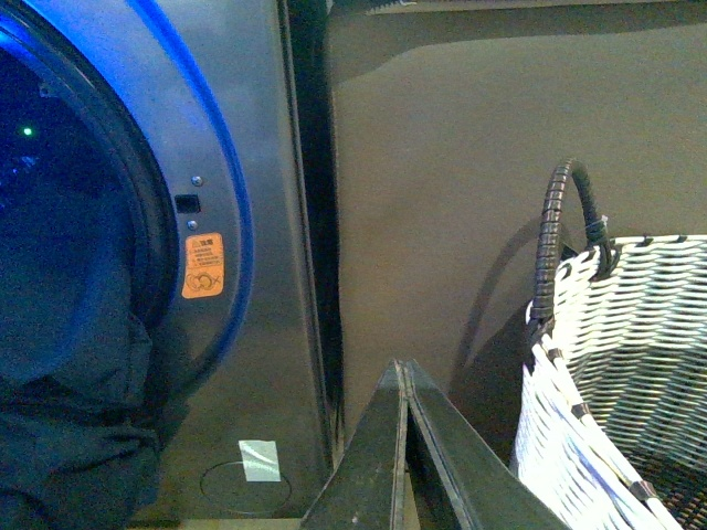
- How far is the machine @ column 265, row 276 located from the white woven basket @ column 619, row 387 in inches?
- Best guess: 14.6 inches.
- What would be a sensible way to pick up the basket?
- Grab it by the dark wrapped handle that arches above its rim and lift it steadily so it doesn't tip.
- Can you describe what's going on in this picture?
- A metal-fronted machine with a round opening, lit in blue, stands on the left with dark fabric in the opening. A black and white woven basket is on the right in front of a plain greyish-brown panel. Dark pointed gripper fingers reach in from the bottom of the view.
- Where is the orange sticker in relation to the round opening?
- It is on the metal front panel, just to the right of the round opening.
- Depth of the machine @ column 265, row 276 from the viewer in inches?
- Somewhere near 14.5 inches.
